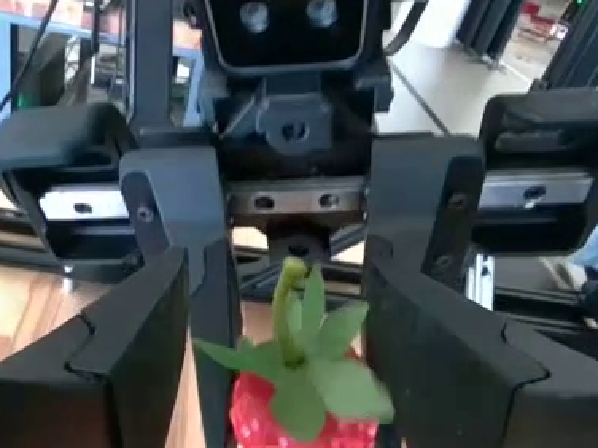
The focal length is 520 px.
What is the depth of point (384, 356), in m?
0.095
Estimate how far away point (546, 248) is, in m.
0.169
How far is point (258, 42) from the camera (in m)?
0.145
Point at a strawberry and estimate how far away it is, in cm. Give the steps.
Location: (310, 397)
Opposite edges: (238, 438), (357, 333)
Size in the image = √((357 - 238)² + (438 - 333)²) = 159 px
Real size ≈ 3.5 cm
Depth = focal length × real size / size in the image = 520 × 3.5 / 159 = 11.4 cm
